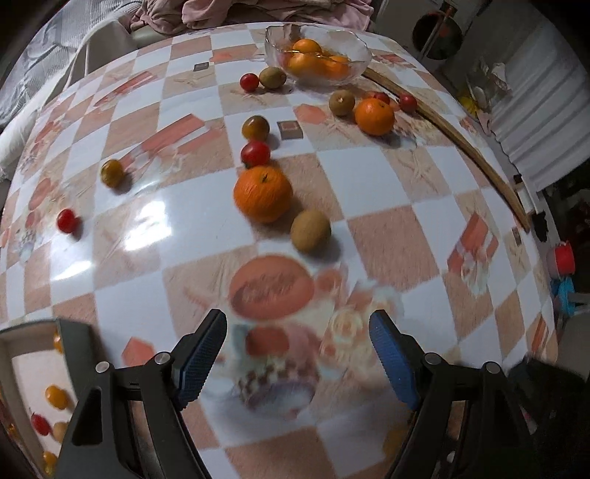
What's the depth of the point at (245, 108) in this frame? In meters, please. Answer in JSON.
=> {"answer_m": 0.182}
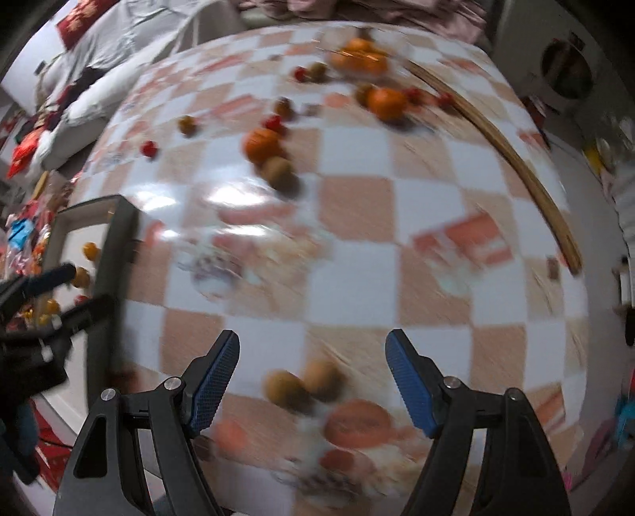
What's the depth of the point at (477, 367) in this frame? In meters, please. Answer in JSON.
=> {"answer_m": 0.153}
